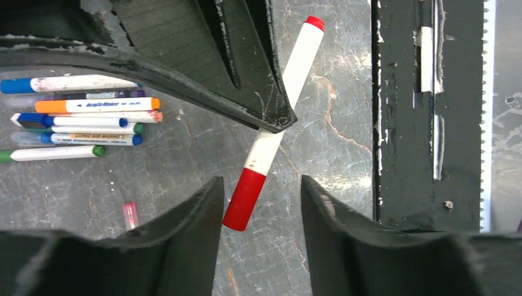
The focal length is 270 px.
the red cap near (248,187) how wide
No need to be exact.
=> Close to 1 cm.
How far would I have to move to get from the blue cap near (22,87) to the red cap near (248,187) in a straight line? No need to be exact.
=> About 29 cm apart.
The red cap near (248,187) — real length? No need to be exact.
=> Looks like 3 cm.
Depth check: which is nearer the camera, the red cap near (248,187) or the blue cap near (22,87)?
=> Going with the red cap.
